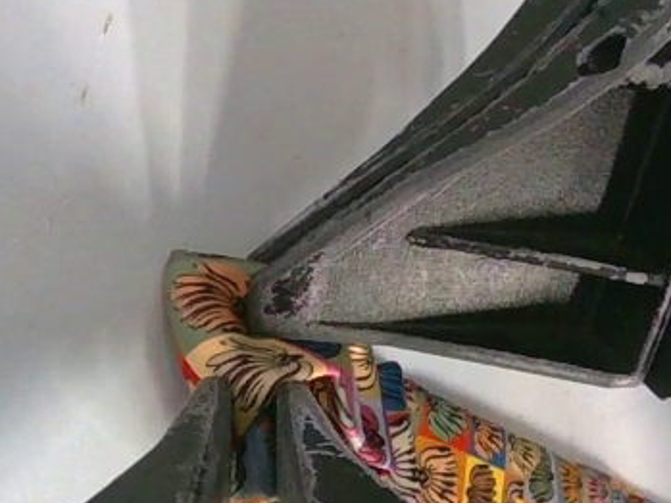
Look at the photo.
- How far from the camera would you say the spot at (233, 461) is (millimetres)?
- 144 mm
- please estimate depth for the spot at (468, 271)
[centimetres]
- 16.8 cm
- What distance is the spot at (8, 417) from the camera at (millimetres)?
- 133 mm
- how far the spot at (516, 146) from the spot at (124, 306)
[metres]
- 0.079 m
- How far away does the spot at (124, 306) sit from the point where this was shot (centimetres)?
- 15.3 cm
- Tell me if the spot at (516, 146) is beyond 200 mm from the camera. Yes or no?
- no
